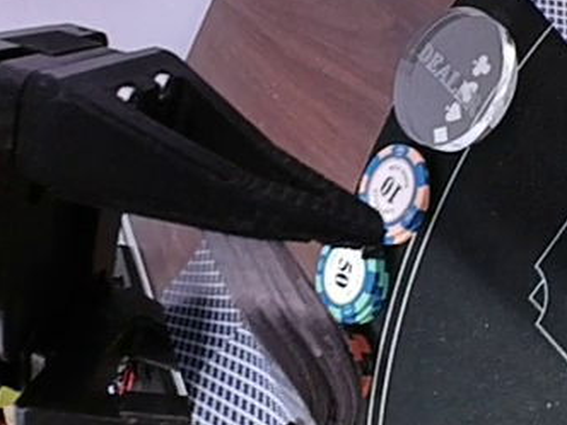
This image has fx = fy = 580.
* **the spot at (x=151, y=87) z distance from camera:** 14 centimeters
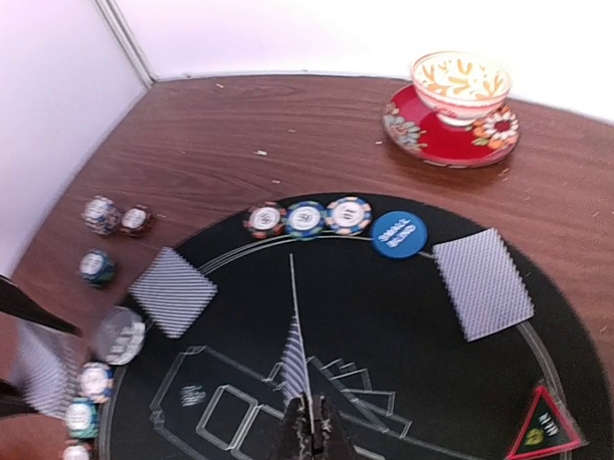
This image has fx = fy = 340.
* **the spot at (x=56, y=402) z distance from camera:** 15 centimeters
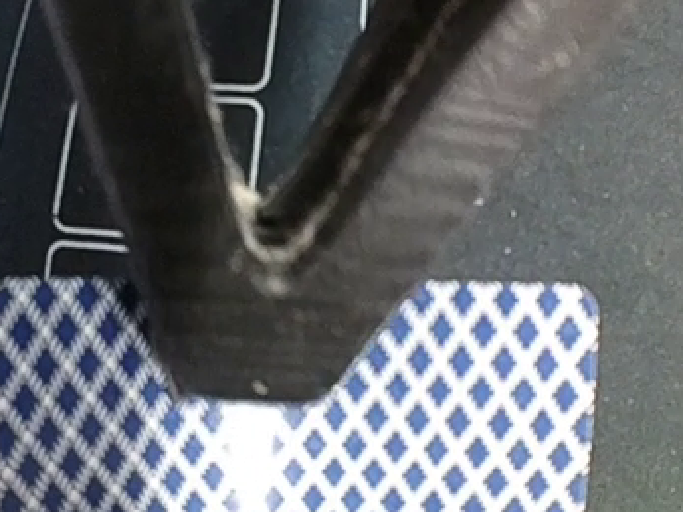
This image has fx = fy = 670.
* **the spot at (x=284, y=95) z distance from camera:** 14 centimeters
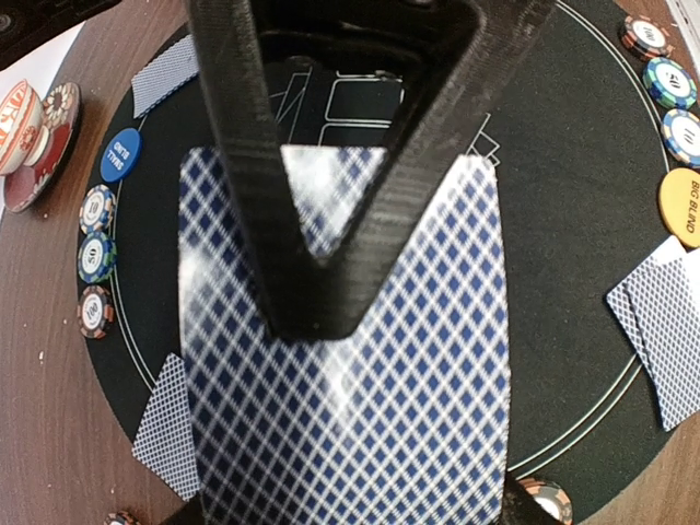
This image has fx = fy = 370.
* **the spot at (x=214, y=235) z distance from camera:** 6 centimeters
